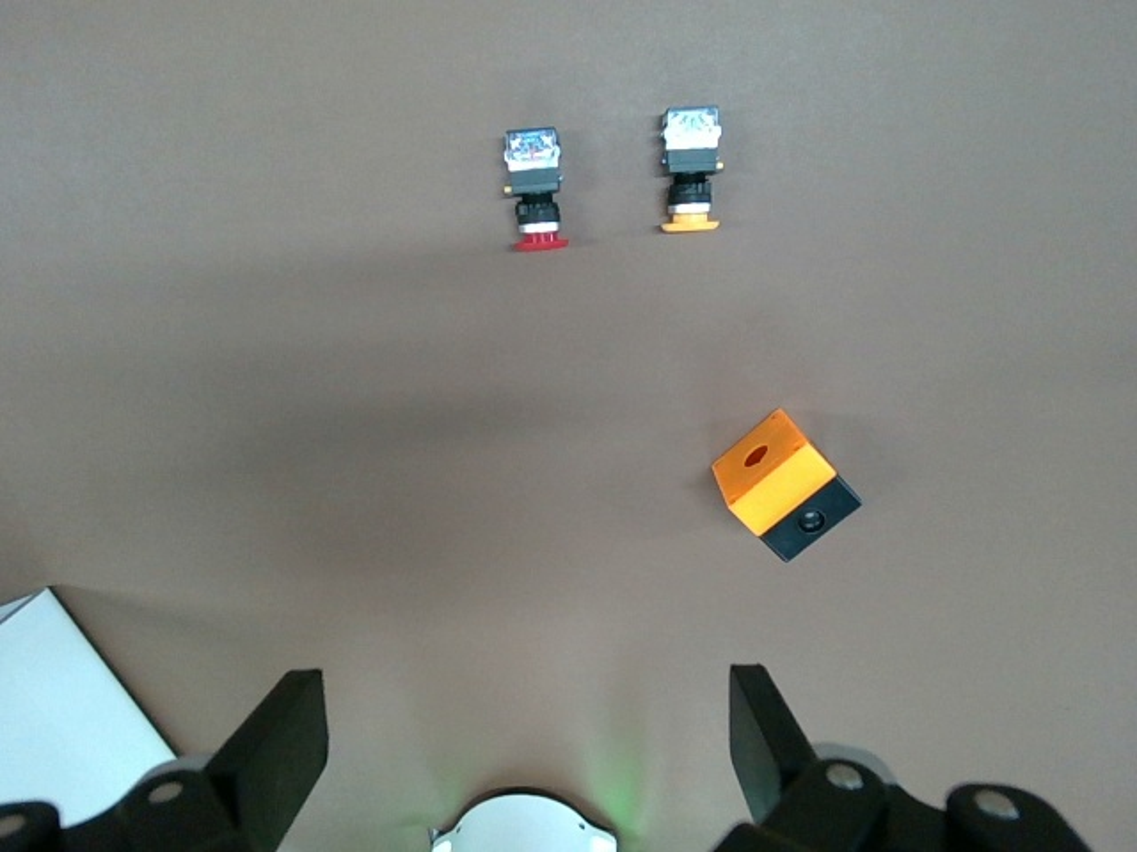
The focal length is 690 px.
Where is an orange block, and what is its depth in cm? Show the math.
Position in the image: (771, 471)
Opposite edges: (730, 506), (809, 440)
Size in the image = √((809 − 730)² + (506 − 440)²) = 103 px
Actual size ≈ 7.1 cm
Depth = focal length × actual size / size in the image = 690 × 7.1 / 103 = 47.6 cm
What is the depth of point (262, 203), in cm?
48.6
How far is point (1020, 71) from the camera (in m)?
0.450
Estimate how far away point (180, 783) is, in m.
0.107
